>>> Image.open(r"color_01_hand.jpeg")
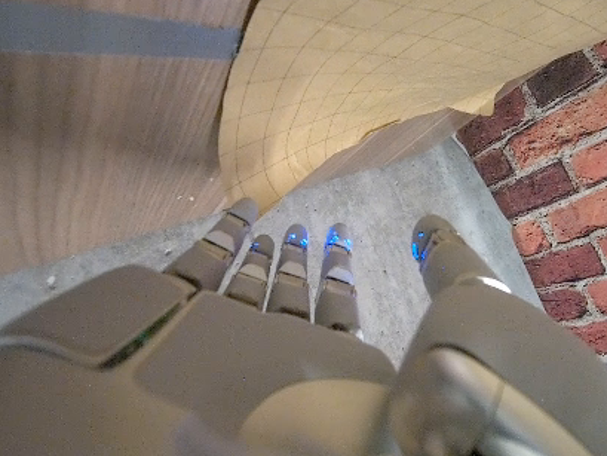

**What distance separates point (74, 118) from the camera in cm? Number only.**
15.4

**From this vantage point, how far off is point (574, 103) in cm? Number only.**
50.2

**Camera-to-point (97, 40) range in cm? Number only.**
12.6

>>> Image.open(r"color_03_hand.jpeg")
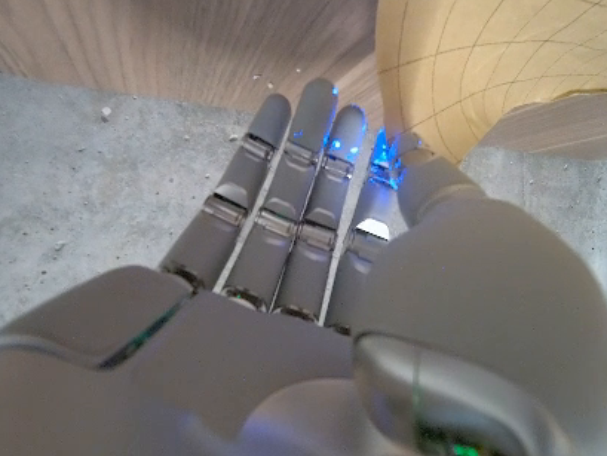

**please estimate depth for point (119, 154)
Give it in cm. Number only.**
25.5

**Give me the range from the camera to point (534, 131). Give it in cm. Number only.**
33.8

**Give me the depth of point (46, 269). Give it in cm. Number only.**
23.9

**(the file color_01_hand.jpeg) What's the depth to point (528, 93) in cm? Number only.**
54.3

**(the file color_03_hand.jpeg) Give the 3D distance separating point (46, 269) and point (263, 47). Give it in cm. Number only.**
20.3

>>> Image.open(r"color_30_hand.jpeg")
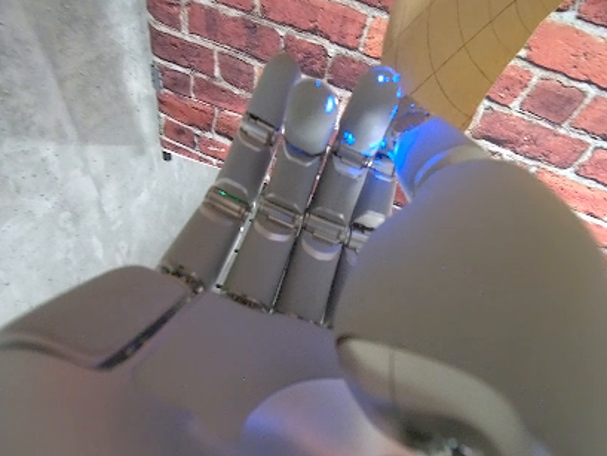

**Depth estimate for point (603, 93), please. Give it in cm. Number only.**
49.5

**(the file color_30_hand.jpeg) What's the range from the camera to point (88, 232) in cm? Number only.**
79.5

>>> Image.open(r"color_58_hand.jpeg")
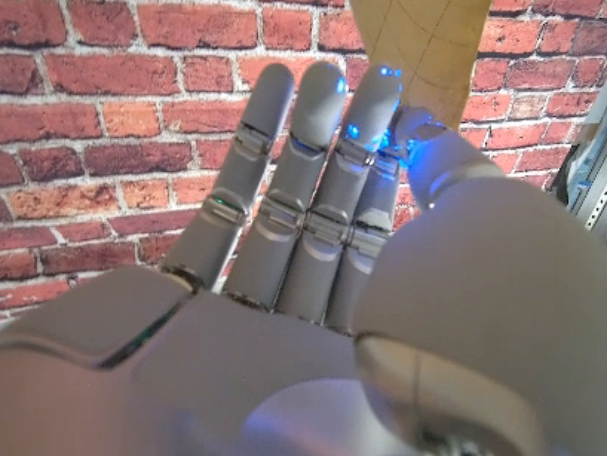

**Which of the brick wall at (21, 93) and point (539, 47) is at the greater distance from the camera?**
point (539, 47)

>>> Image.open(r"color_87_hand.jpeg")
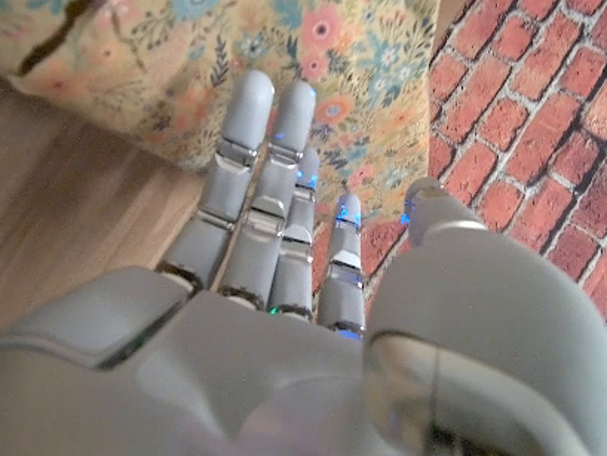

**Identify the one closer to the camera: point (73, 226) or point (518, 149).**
point (73, 226)

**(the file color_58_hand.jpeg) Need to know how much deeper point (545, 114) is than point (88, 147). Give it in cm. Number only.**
17.4

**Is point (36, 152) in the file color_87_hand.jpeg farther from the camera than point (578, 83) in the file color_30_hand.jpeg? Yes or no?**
no

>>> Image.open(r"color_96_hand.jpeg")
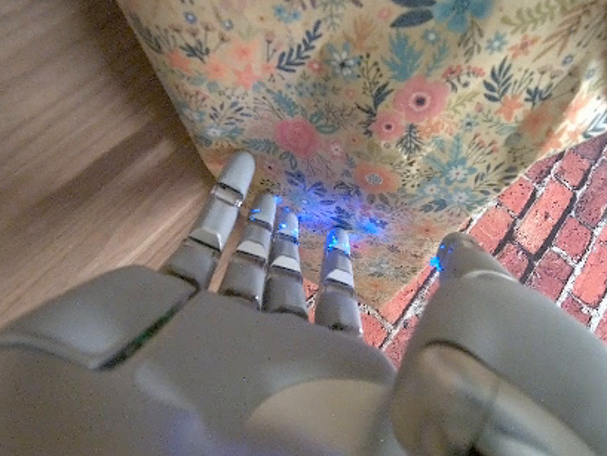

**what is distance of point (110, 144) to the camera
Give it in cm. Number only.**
17.9

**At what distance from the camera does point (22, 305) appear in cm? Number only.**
19.8

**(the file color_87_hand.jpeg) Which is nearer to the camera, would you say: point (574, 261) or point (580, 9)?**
point (574, 261)

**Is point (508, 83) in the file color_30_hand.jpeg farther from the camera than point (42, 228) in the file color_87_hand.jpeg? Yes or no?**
yes

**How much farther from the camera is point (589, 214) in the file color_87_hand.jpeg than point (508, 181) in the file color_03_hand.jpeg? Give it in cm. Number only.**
9.9

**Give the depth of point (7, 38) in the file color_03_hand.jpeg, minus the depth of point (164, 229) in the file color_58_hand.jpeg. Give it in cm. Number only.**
-55.3

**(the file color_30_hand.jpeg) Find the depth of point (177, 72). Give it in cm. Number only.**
73.8

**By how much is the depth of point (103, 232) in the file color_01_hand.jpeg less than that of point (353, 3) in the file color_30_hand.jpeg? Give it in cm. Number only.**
26.6

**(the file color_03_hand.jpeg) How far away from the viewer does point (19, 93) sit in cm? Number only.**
23.4

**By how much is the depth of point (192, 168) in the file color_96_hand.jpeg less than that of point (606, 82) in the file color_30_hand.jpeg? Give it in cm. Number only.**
24.8

